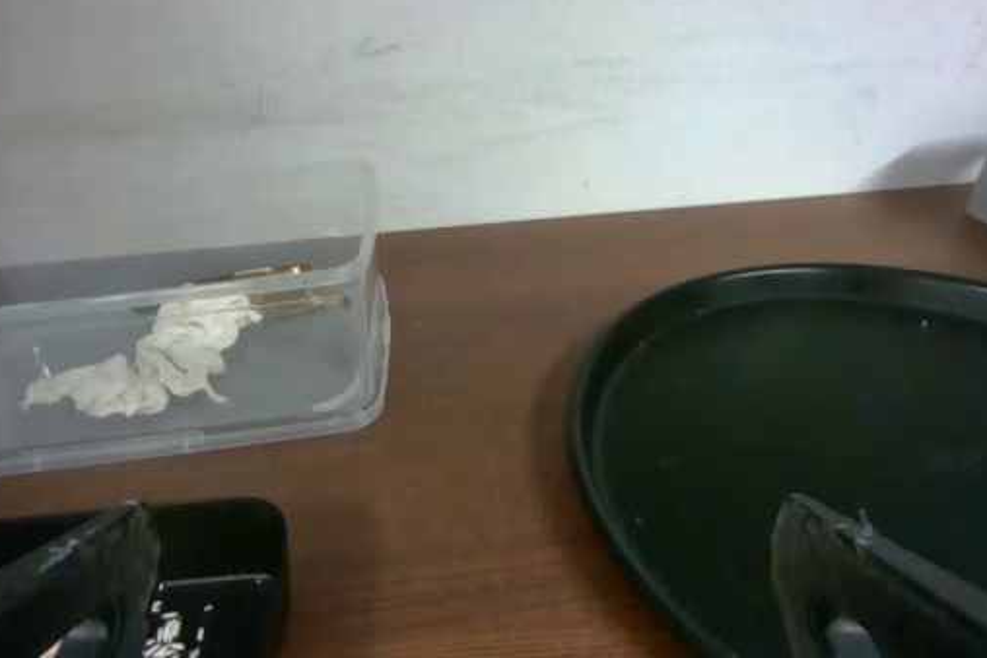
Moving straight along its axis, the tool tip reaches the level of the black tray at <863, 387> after 24.8cm.
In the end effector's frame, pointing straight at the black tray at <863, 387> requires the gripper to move down.
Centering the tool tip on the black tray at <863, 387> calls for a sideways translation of 23.7cm to the right.
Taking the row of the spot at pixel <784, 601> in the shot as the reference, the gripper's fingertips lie above it.
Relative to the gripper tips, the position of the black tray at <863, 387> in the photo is higher.
